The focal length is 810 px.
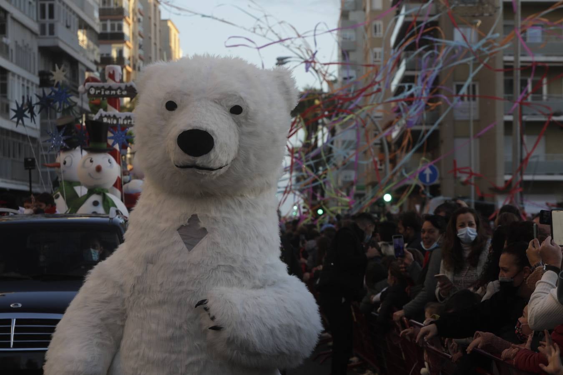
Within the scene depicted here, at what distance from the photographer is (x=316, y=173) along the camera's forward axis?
2291cm

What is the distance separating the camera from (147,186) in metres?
4.13

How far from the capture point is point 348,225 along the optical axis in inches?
380

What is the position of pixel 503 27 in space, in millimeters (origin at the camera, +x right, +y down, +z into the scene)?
(11595, -8335, 42062)

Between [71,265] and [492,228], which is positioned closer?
[71,265]

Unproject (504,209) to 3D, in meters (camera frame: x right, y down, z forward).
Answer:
(2.37, 0.23, 8.59)

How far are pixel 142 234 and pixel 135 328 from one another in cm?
46

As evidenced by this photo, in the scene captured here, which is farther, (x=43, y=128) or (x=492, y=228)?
(x=43, y=128)

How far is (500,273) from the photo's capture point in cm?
530

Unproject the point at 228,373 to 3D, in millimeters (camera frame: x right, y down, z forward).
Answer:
(-246, 860, 3736)

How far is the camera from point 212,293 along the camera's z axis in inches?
143

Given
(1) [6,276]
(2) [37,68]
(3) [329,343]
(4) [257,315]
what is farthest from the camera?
(2) [37,68]

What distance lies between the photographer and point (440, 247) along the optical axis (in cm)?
732

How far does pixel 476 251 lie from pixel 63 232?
11.3ft

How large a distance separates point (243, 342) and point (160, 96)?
1.28m

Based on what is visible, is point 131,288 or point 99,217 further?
point 99,217

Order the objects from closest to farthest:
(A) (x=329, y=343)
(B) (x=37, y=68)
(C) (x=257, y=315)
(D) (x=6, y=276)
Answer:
(C) (x=257, y=315)
(D) (x=6, y=276)
(A) (x=329, y=343)
(B) (x=37, y=68)

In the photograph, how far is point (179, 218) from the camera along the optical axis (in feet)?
12.9

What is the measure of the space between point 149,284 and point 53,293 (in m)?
2.54

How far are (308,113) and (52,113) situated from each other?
27.8 meters

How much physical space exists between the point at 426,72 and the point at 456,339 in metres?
14.5

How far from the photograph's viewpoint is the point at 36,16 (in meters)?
41.2

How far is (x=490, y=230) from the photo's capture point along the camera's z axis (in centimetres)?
1152
